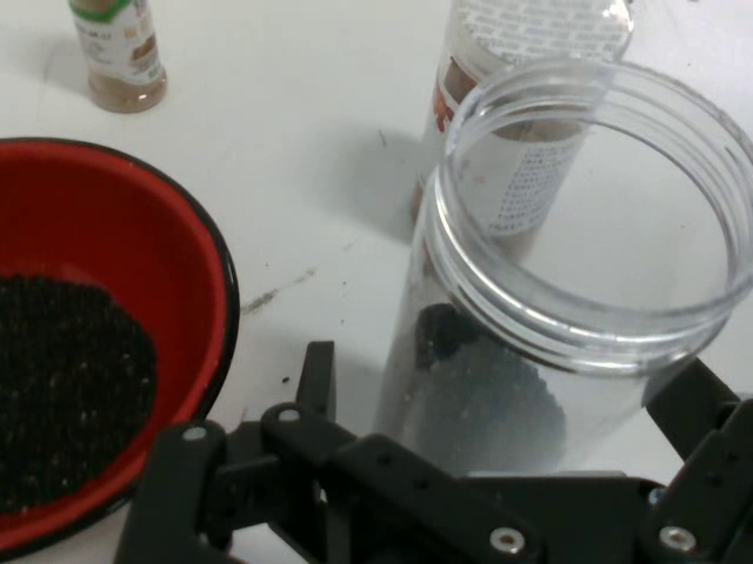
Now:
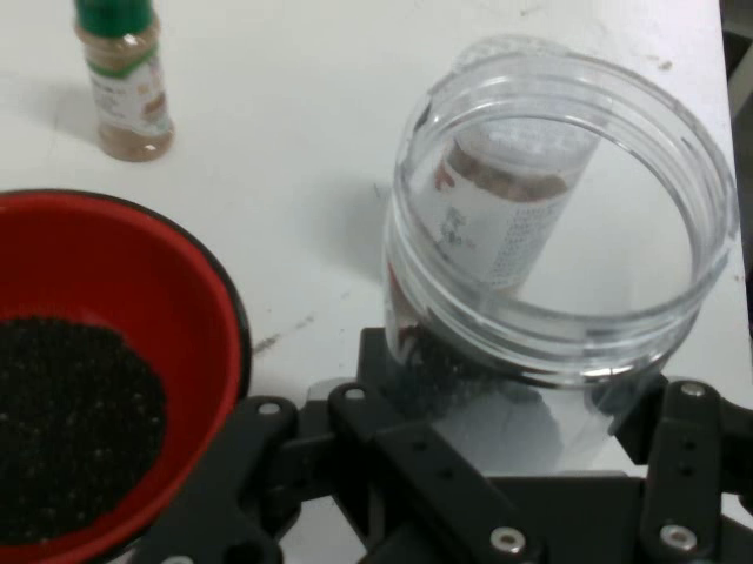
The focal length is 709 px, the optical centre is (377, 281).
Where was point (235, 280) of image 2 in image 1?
[232, 235]
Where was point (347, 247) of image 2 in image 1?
[352, 198]
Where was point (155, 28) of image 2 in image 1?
out of view
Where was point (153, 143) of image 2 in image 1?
[145, 93]
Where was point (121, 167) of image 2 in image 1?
[112, 119]
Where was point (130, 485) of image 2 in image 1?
[116, 450]
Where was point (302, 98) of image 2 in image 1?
[305, 42]
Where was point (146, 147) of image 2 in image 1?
[138, 97]
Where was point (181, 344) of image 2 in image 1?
[170, 301]
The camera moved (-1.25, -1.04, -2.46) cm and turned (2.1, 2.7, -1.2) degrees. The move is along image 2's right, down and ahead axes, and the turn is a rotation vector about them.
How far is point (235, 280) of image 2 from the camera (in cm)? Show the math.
Same point in image 1: (232, 235)
Lens distortion: small
Without the rotation = (232, 235) rotated by (-2.1, -2.7, 1.2) degrees = (198, 257)
Parallax in x = 198 - 235 = -37 px
Pixels from centre = 198 - 377 = -179 px
Depth = (focal length * move right - pixels from centre * move ahead) / parallax = (709 * (-1.25) - (-179) * (-2.46)) / (-37) = (-886.25 - 440.34) / (-37) = -1326.59 / (-37) = 35.9 cm
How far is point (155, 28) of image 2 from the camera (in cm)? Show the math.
Same point in image 1: out of view, so can't triangulate
Estimated depth ≈ 33.3 cm
